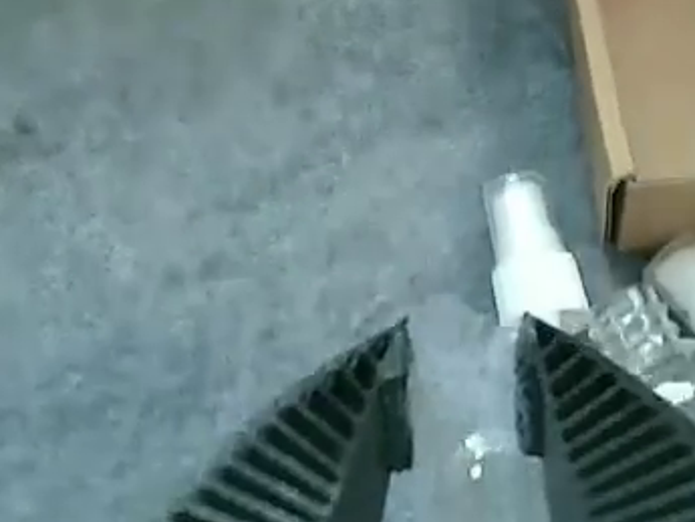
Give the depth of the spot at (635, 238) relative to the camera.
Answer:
8.7 in
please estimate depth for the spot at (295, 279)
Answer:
9.9 in
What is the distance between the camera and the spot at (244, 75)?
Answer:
11.1 in
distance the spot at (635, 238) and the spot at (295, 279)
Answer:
3.6 in
